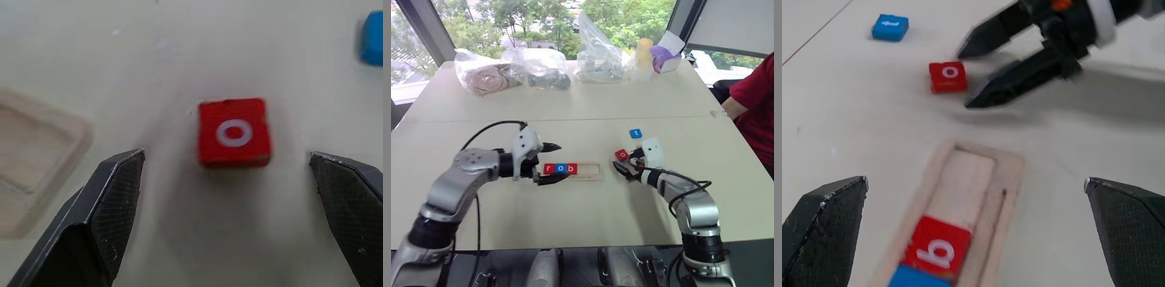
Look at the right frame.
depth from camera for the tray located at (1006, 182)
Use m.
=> ~0.21 m.
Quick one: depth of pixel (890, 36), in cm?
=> ~32 cm.
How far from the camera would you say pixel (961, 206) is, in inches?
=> ~8 in.
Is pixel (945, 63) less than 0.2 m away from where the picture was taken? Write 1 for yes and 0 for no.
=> 0
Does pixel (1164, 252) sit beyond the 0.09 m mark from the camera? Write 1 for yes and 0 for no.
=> 0
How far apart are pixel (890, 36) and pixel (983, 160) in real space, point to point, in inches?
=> ~7 in.
